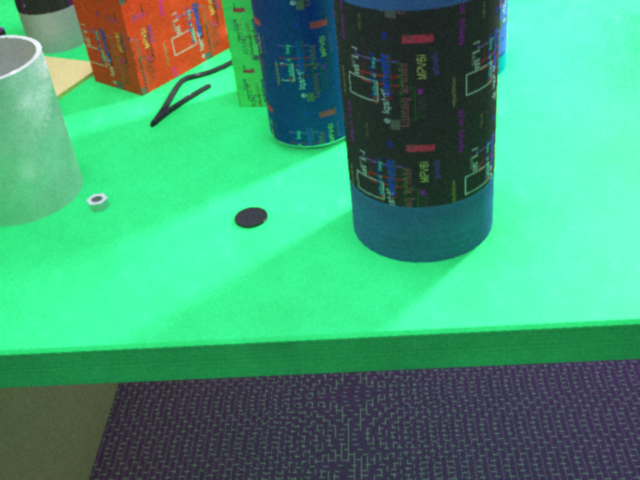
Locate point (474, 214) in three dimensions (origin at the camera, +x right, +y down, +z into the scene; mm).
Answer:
(90, -15, 477)

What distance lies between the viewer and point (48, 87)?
0.544m

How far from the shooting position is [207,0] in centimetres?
73.2

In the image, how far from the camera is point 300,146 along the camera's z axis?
0.602 meters

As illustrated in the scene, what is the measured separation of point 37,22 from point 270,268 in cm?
44.1

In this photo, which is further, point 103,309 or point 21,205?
point 21,205

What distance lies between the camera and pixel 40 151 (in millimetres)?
545

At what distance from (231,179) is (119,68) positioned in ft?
0.643

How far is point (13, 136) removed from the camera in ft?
1.732

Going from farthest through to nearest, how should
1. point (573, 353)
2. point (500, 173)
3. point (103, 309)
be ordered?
1. point (500, 173)
2. point (103, 309)
3. point (573, 353)

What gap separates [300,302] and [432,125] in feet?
0.409

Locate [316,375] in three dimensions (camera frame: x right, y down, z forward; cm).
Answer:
(-0.6, 22.4, 135.5)

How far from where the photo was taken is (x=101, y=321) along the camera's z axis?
471mm

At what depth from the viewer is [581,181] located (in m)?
0.538

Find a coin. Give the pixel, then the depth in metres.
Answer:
[251,217], 0.538 metres

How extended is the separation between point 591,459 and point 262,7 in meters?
0.888

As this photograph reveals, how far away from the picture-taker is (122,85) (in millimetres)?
717

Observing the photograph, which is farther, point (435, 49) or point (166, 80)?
point (166, 80)
